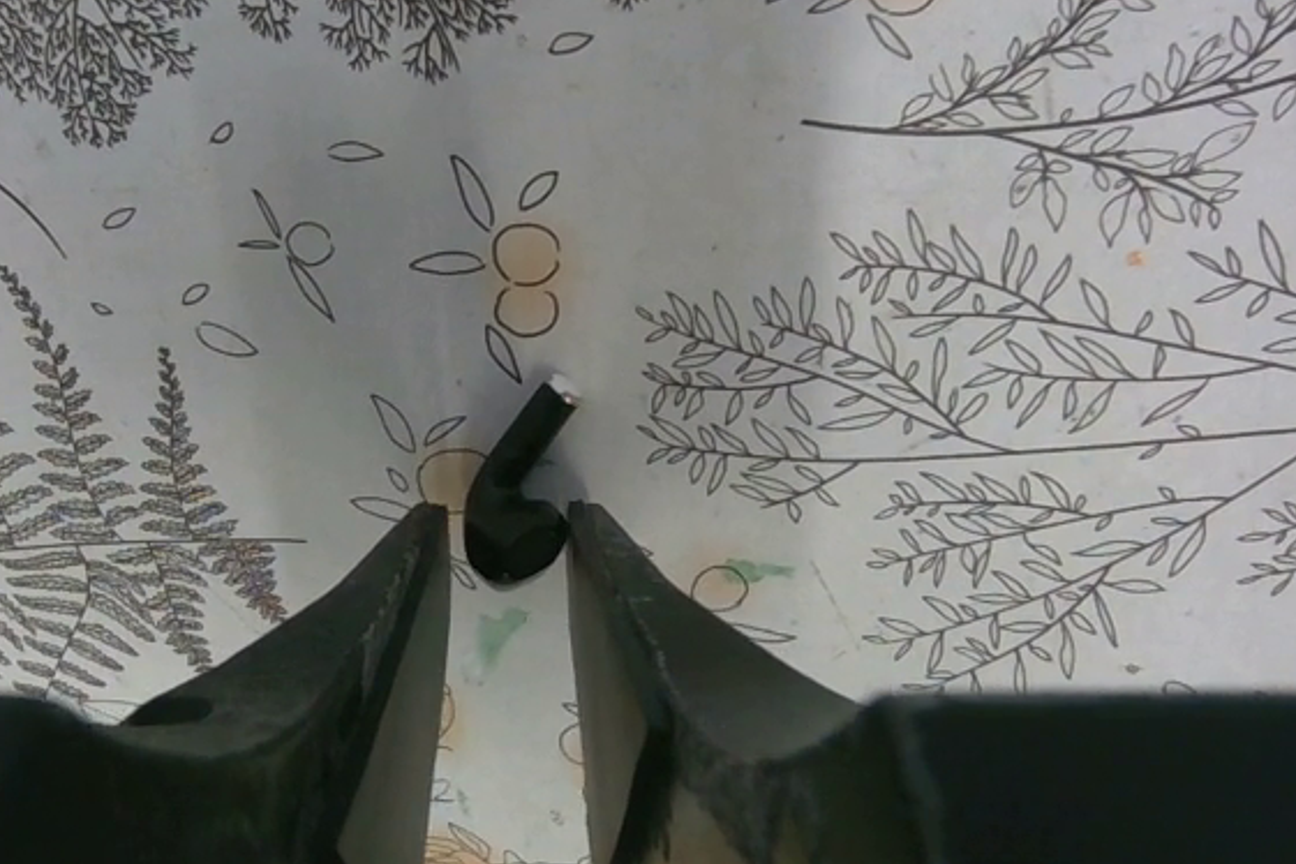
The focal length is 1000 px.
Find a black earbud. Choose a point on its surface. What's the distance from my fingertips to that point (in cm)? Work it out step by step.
Where the fingertips would meet: at (507, 529), depth ≈ 14.9 cm
Black earbud: at (514, 527), depth ≈ 15.0 cm
Ahead = object depth - fingertip depth = 15.0 - 14.9 = 0.1 cm
Right of the fingertips ≈ 0.1 cm
Down from the fingertips ≈ 0.0 cm
Distance = √(ahead² + right² + down²) = √(0.1² + 0.1² + 0.0²) = 0.1 cm
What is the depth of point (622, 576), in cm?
11.2
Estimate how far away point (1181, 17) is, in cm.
11.8
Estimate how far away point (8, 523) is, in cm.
16.9
